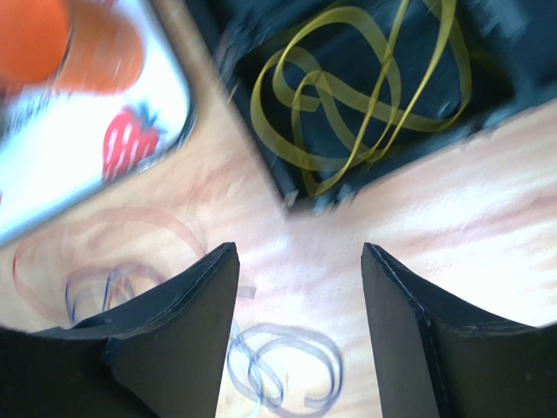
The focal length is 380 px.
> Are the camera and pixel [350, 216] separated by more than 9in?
yes
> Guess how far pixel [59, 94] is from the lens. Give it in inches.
14.6in
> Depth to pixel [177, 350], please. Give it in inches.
3.1in
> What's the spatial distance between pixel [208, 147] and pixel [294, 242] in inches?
4.5in
